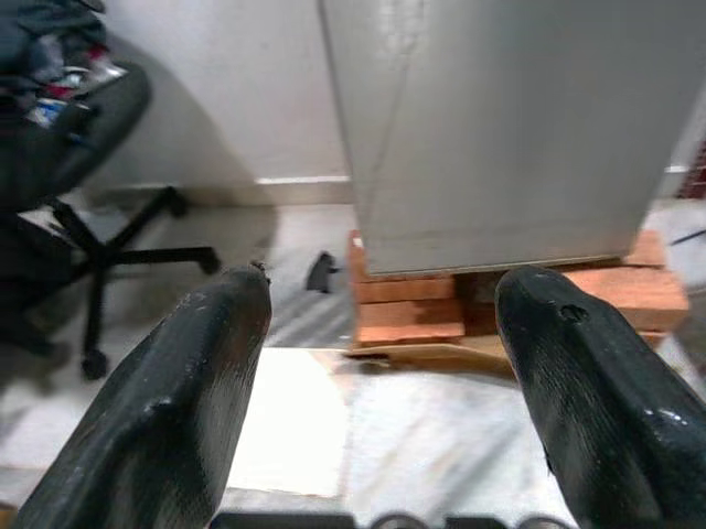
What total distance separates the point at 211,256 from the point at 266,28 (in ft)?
1.801

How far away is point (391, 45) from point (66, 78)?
27.97 inches

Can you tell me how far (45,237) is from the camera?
2.667 ft

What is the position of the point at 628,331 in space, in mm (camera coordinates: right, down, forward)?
(42, 10, 68)

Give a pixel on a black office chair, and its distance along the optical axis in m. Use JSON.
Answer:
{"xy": [77, 165], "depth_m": 0.810}

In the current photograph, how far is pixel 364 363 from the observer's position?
3.059 feet

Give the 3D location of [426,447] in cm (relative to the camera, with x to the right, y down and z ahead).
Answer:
(12.9, 33.1, 80.1)

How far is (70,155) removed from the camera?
2.630 ft

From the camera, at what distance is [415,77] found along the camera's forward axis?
1.775 ft

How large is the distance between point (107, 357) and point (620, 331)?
1.143 m

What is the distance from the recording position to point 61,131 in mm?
792

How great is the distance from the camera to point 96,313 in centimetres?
105.4

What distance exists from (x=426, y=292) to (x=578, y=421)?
861 millimetres

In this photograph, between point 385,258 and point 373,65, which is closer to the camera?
point 373,65

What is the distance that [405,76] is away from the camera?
1.774ft

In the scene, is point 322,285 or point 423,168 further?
point 322,285

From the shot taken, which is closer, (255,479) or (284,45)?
(255,479)

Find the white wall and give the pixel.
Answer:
(222,89)

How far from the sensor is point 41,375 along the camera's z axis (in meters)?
1.034
